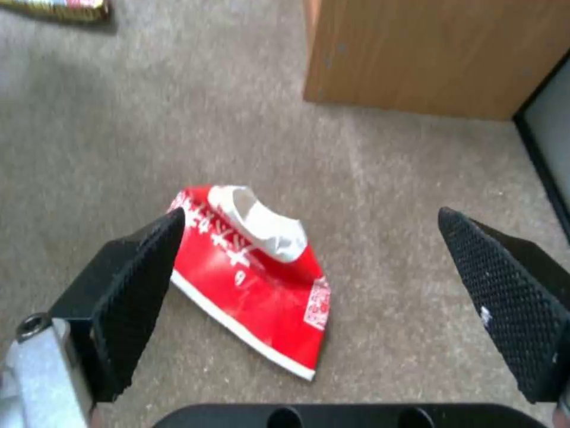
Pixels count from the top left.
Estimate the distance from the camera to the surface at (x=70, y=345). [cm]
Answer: 6.4 cm
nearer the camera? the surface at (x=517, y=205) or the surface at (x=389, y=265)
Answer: the surface at (x=389, y=265)
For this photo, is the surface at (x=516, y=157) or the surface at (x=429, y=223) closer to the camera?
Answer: the surface at (x=429, y=223)
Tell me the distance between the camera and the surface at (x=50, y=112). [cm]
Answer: 31.9 cm
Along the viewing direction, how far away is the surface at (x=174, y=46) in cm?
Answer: 38.4 cm
